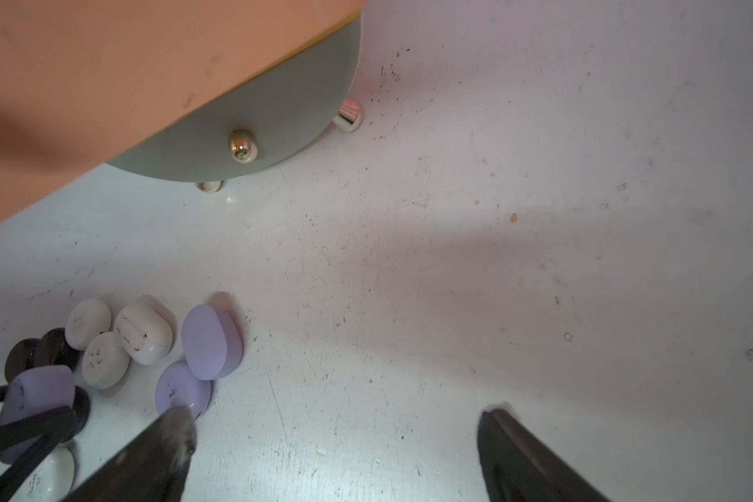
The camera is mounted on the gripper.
1. If the gripper must move toward the gold knob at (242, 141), should it shift right or left in the camera image?
left
2. Which side of the frame should the arm head for if it wants to avoid the gold knob: left or right?
right
